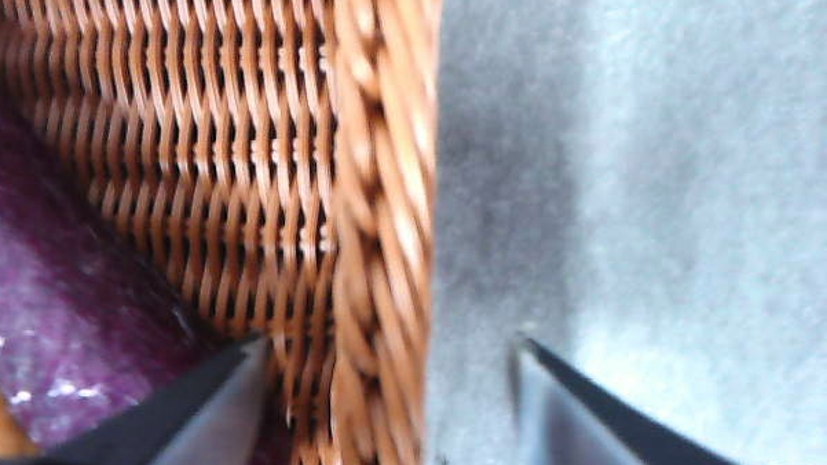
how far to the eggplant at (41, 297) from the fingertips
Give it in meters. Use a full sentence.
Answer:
The eggplant at (41, 297) sits 0.071 meters from the gripper's fingertips.
